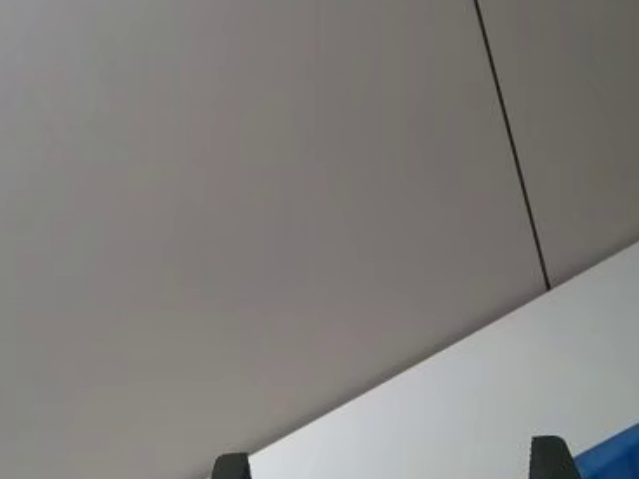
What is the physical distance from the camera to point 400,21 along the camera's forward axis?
1.806 ft

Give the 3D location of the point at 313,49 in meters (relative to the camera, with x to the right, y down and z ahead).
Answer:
(-0.004, -0.146, 0.527)

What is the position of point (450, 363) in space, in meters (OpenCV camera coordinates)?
(0.112, 0.105, 0.577)

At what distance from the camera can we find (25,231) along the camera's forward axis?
1.546 feet

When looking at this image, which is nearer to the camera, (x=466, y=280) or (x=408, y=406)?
(x=408, y=406)

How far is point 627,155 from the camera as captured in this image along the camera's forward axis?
66.2 centimetres

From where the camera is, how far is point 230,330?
0.54 m

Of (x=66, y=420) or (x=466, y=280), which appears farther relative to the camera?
(x=466, y=280)

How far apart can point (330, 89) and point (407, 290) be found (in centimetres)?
18.4

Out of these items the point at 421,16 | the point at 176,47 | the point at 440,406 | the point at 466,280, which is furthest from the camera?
the point at 466,280

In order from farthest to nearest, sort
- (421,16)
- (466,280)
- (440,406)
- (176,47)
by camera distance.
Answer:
(466,280)
(421,16)
(440,406)
(176,47)

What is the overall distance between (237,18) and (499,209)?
284 mm

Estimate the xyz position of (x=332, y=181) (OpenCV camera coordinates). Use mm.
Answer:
(11, -47, 550)

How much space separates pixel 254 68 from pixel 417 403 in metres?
0.29

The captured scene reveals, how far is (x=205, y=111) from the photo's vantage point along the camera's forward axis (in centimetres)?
50.4

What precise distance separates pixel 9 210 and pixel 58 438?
0.17 metres

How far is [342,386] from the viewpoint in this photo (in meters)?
0.58

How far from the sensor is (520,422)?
473mm

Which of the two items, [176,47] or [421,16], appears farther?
[421,16]

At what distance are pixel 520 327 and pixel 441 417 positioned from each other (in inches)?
5.32

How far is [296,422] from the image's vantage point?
1.866ft

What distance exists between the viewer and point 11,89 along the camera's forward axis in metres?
0.46

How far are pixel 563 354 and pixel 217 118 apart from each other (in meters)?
0.33
